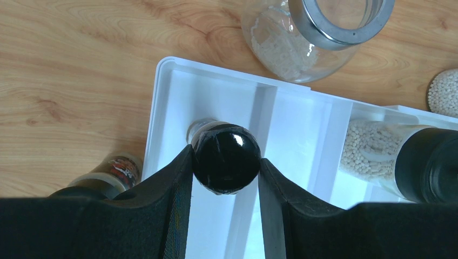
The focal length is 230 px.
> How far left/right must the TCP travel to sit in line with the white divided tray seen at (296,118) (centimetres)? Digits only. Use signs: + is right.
+6.8
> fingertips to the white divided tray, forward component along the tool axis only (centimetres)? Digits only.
9.4
